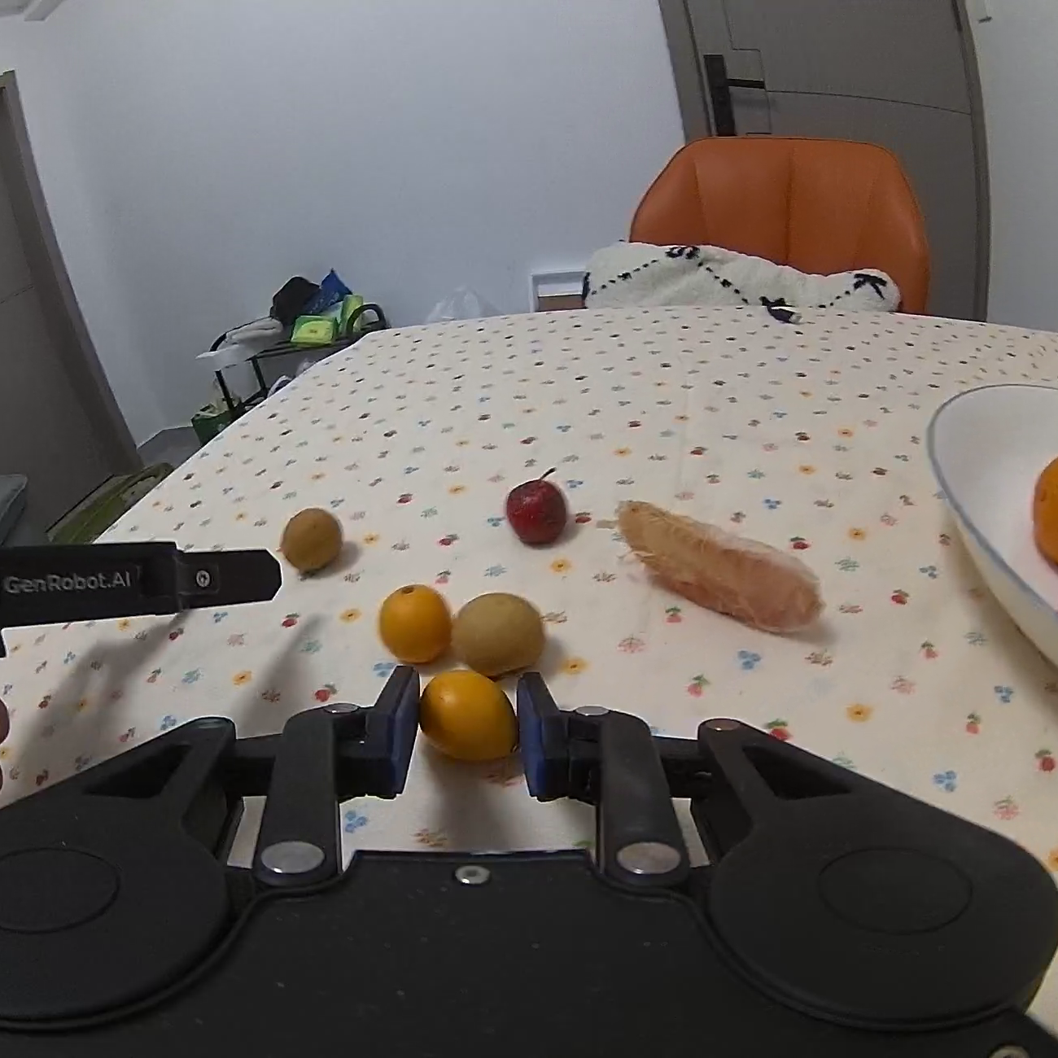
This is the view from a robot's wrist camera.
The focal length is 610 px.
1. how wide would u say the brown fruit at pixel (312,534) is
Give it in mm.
~27 millimetres
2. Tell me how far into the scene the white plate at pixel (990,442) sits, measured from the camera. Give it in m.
~0.189 metres
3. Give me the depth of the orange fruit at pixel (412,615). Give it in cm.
~19.1 centimetres
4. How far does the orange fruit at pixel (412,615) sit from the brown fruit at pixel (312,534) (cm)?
~7.9 centimetres
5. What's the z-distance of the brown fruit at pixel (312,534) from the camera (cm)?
~24.9 centimetres
